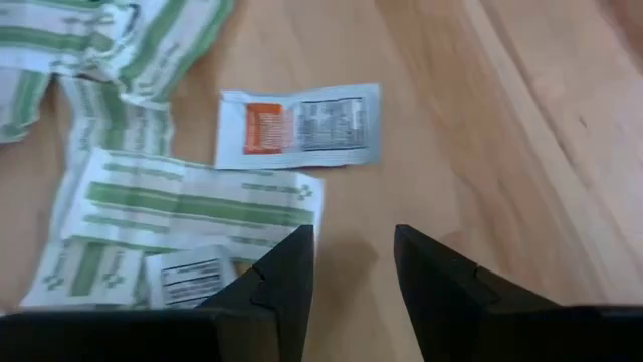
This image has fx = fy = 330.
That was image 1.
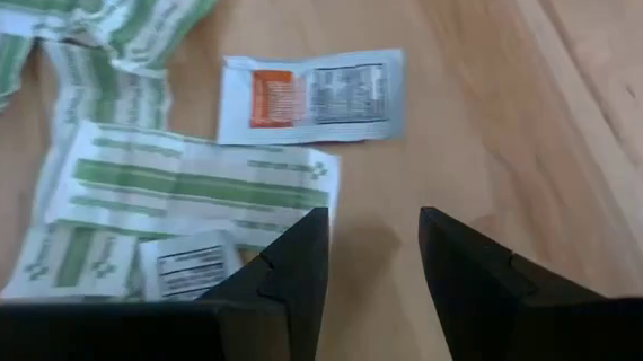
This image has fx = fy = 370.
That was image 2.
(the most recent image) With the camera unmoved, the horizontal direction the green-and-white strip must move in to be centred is right.
